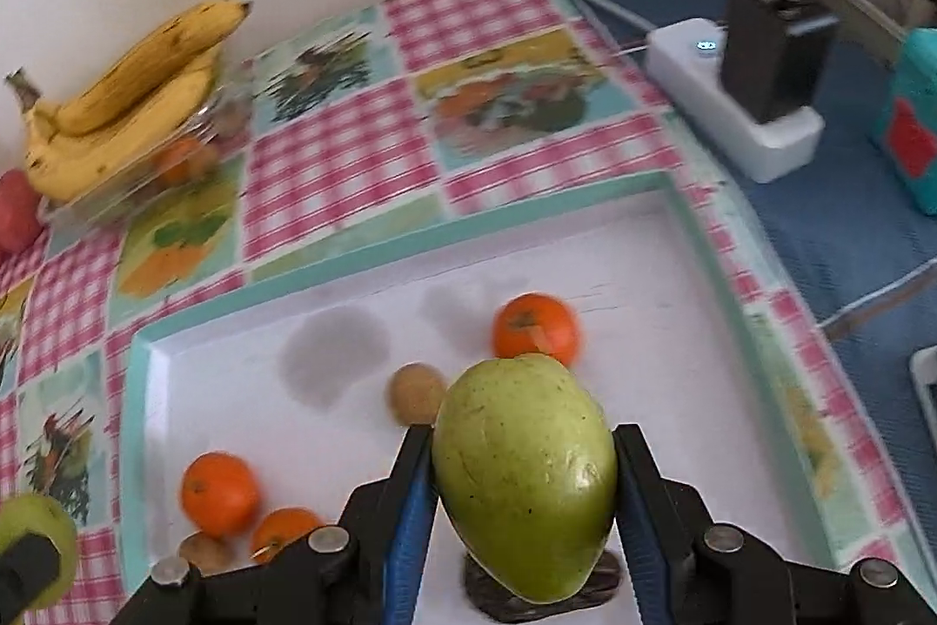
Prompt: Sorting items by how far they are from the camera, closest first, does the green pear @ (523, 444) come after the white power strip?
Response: no

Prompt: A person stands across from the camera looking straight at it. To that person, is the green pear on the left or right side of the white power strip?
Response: right

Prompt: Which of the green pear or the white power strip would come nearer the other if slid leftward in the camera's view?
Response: the white power strip

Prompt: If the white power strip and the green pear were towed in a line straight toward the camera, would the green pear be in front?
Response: yes

